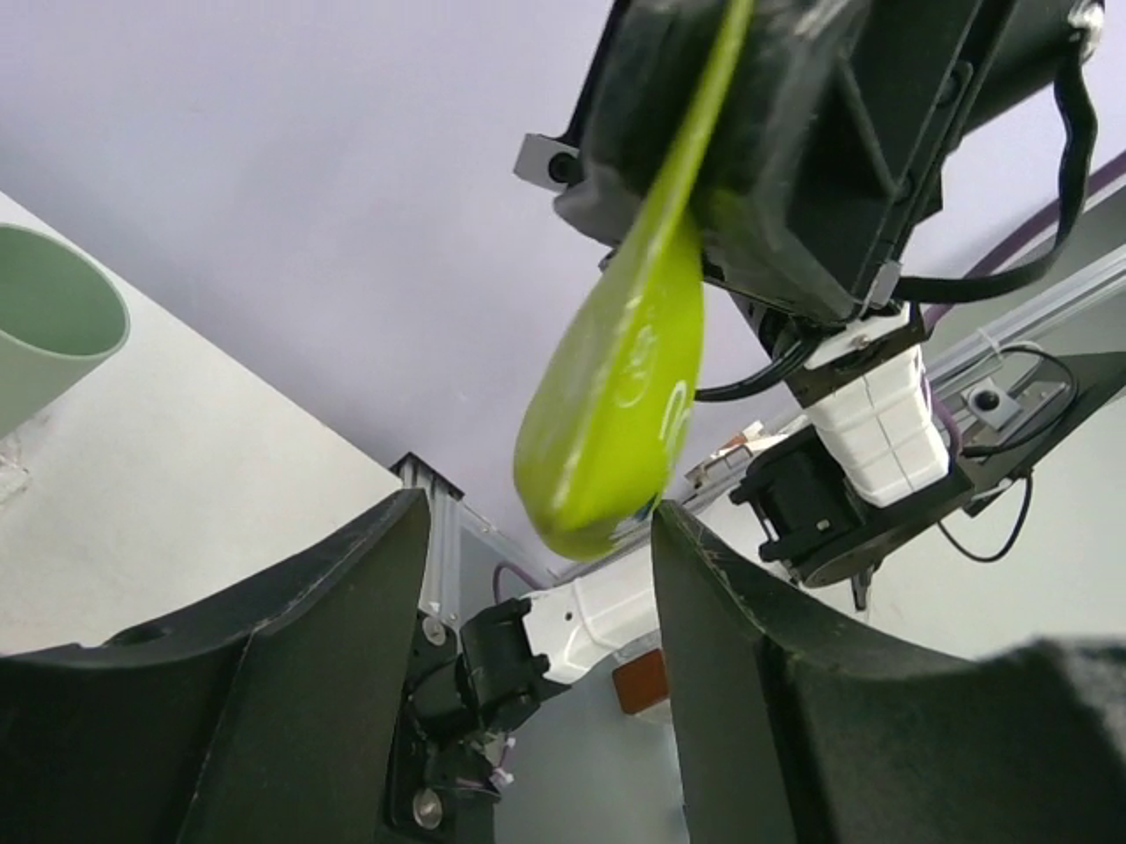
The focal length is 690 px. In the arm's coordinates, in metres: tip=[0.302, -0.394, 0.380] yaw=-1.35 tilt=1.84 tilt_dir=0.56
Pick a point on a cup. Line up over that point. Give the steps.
Cup: pixel (64, 317)
Where the gripper would land: (536, 509)
Error right in the picture ~ -0.160 m
Error up in the picture ~ 0.258 m
Picture right, in the arm's axes = (cos(yaw), sin(yaw)) = (cos(-1.35), sin(-1.35)) = (0.219, -0.976)
Picture up, in the arm's axes = (-sin(yaw), cos(yaw)) = (0.976, 0.219)
Move = error right * picture right + error up * picture up = -0.160 * (0.219, -0.976) + 0.258 * (0.976, 0.219) = (0.217, 0.213) m
Target = tip + move = (0.302, -0.394) + (0.217, 0.213) = (0.519, -0.181) m
Distance to move = sqrt(0.217**2 + 0.213**2) = 0.304 m
Lined up before moving (within 0.02 m)? 0.304 >= 0.02, so no
